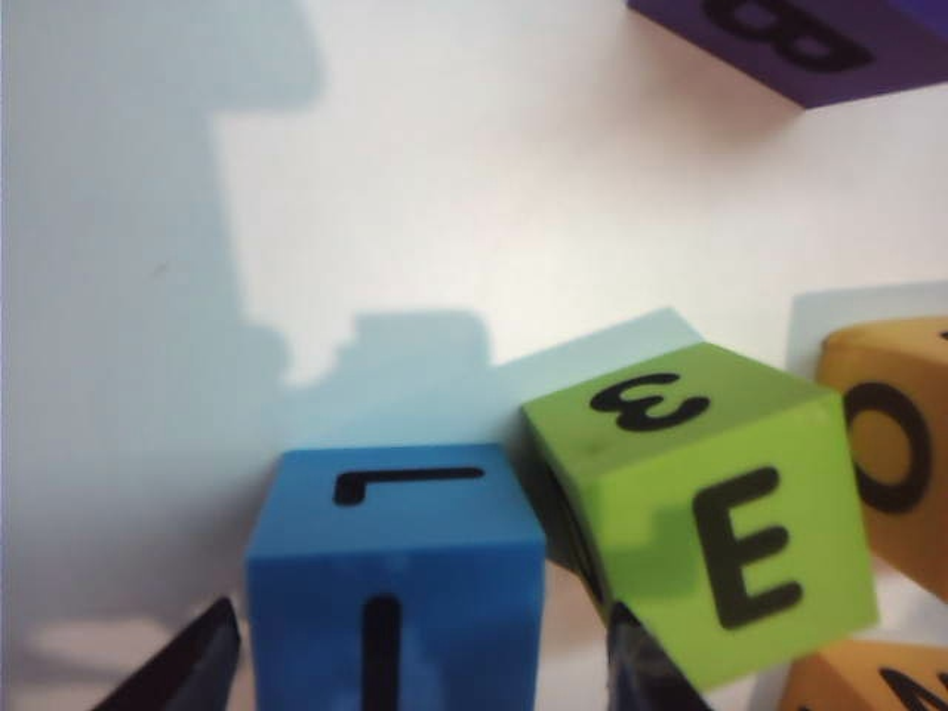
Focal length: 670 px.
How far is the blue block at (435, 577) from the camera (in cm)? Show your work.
Actual size: about 4.9 cm
Edge pixels: (248, 577), (542, 577)
Size in the image = 542 - 248 = 294 px
Distance = focal length * actual size / size in the image = 670 * 4.9 / 294 = 11.2 cm
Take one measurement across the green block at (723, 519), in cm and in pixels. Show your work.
Actual size: about 6.8 cm
Edge pixels: (665, 355), (774, 662)
Size in the image = sqrt((774 - 665)^2 + (662 - 355)^2) = 326 px
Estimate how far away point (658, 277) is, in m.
0.16
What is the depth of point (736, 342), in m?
0.17
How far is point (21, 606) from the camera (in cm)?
15.6
